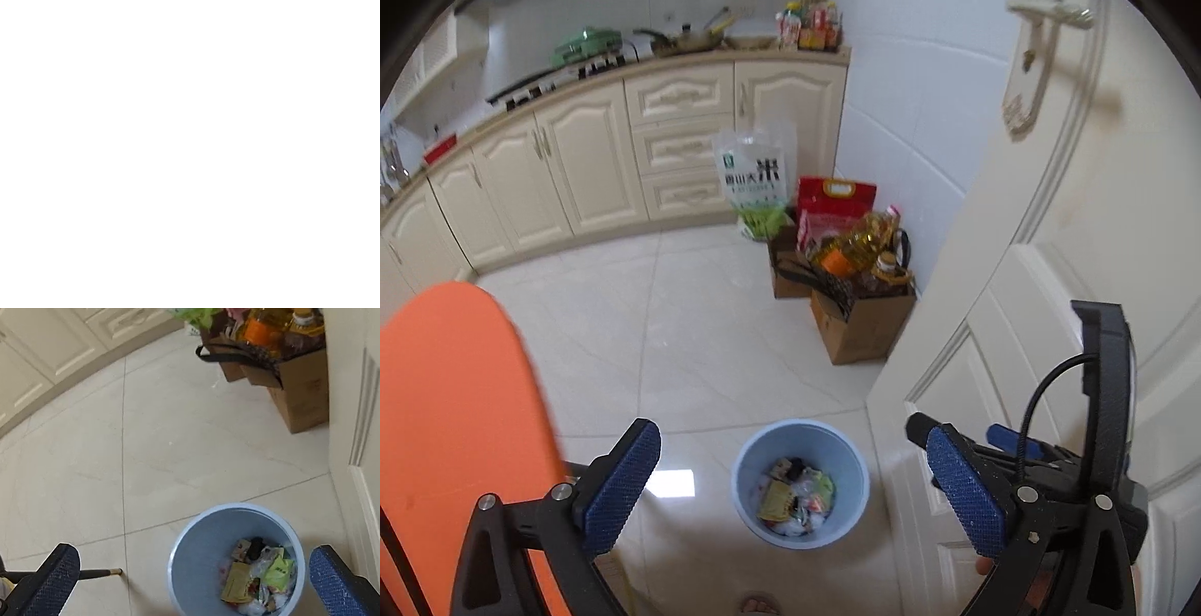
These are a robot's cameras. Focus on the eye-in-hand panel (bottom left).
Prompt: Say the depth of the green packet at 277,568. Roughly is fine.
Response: ~57 cm

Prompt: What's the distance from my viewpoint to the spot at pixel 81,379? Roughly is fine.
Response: ~144 cm

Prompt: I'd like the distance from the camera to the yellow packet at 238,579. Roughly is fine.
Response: ~60 cm

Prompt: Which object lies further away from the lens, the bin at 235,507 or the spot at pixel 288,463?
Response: The spot at pixel 288,463

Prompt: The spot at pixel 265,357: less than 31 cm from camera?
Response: No

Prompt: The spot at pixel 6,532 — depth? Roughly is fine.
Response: ~120 cm

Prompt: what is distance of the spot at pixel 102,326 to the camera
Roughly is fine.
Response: ~119 cm

